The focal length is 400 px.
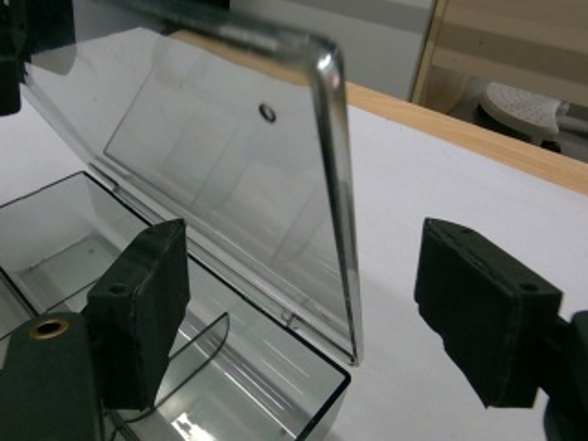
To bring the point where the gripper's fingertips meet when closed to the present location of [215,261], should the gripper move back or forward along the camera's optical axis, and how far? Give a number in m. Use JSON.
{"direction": "forward", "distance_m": 0.059}

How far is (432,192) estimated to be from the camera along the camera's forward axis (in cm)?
30.1

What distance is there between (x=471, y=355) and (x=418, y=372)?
119 mm

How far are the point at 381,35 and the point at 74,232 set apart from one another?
4.432 ft

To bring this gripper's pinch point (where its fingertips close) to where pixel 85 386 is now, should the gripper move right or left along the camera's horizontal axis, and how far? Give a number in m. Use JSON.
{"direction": "left", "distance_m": 0.030}

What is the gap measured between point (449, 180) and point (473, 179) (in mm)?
21

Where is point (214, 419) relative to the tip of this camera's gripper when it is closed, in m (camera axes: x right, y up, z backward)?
(-0.035, -0.075, -0.052)

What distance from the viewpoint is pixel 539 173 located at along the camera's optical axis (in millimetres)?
366

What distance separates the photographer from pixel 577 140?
5.312 ft

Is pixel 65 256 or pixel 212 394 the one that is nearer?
pixel 212 394

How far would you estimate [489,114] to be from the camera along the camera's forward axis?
1.712m

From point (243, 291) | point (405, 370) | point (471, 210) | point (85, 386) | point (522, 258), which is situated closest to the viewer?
point (85, 386)

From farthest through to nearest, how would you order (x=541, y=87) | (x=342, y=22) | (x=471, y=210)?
(x=342, y=22) > (x=541, y=87) > (x=471, y=210)

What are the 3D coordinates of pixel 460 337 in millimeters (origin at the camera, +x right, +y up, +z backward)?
(34, -24, -84)

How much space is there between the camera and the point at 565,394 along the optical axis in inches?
2.64

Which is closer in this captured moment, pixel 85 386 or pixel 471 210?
pixel 85 386

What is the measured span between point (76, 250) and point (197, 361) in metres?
0.108

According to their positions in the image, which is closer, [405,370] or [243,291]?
[243,291]

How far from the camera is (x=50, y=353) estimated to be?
5.8cm

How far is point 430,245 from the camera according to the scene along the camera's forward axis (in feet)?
0.304

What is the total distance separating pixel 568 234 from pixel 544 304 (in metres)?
0.245

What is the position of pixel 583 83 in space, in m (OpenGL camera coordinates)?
(0.784, 0.372, -1.130)

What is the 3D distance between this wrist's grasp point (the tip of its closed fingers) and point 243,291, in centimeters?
5.8

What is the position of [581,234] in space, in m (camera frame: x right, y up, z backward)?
(0.189, -0.009, -0.274)

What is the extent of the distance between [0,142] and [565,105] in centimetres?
190.4

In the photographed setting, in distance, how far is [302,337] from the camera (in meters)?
0.151

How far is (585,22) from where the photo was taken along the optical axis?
3.497ft
